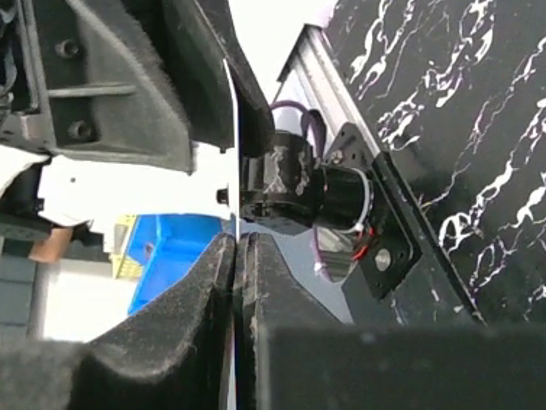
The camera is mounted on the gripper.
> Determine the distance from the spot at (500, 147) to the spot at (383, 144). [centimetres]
About 15.5 cm.
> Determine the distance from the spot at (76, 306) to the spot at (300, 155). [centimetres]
About 219.1 cm.
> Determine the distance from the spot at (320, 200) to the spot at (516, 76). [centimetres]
About 19.5 cm.
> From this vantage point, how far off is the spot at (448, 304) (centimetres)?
About 45.1 cm.
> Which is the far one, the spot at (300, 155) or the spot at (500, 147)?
The spot at (300, 155).
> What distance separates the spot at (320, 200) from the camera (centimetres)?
About 52.2 cm.
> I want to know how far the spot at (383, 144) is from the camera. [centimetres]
About 56.5 cm.
